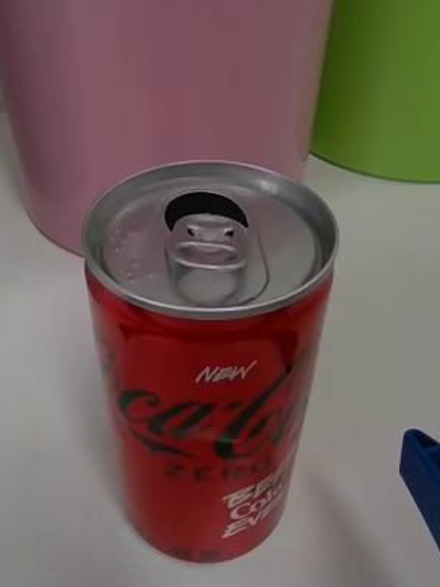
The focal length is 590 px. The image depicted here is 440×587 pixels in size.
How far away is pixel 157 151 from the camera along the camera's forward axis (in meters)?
0.228

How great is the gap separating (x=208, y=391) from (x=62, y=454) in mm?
101

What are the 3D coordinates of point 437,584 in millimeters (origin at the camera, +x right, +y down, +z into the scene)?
(59, 79, 165)

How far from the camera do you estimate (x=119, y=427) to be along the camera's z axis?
0.137 meters

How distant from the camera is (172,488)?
14.1cm

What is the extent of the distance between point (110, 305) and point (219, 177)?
0.146ft

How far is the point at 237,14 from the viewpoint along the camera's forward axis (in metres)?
0.199

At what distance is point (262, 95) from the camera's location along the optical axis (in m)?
0.225

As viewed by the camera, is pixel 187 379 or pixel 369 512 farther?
pixel 369 512

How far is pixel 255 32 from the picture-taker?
206 mm

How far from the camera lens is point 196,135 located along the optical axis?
0.739 ft

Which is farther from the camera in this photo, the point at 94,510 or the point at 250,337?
the point at 94,510

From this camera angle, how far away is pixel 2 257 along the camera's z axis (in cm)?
27.5

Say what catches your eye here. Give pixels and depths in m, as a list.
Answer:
- white worktop (428, 298): 0.258 m
- red Coca-Cola Zero can (210, 362): 0.110 m

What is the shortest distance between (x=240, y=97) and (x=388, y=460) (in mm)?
138

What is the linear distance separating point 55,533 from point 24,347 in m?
0.082

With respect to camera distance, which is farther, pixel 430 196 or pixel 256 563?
pixel 430 196

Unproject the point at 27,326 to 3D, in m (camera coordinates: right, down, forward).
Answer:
(-0.080, 0.014, 0.241)
